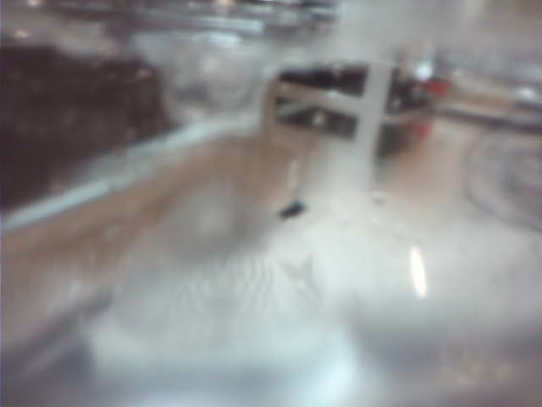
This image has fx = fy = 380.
Comparing pixel (16, 205) with pixel (281, 311), the object at greater depth is pixel (16, 205).
Pixel (16, 205) and pixel (44, 165) sit about 3.5 centimetres from each other.
Between pixel (175, 280) and pixel (44, 165), the one closer to the camera is pixel (175, 280).
Of pixel (523, 316) and pixel (269, 220), the shallower in depth is pixel (523, 316).
Measured in 3D, the distance from pixel (175, 280) to pixel (269, 220) is 9.1 centimetres.
Looking through the camera, pixel (406, 146) is about 39.5 centimetres away.
The Euclidean distance from pixel (281, 311) to pixel (523, 316) measures 13.8 centimetres.
